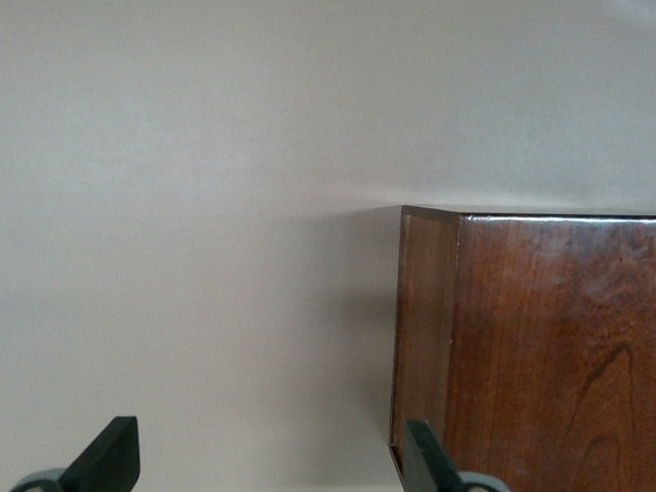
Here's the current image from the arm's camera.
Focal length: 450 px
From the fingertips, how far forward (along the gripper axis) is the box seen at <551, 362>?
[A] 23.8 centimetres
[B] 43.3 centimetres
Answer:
A
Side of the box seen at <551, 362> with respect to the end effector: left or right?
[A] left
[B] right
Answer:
B
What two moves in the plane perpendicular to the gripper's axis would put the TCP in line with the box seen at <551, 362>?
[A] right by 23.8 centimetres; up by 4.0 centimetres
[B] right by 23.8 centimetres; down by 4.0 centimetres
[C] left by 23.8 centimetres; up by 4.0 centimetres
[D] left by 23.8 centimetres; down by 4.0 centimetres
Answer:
B
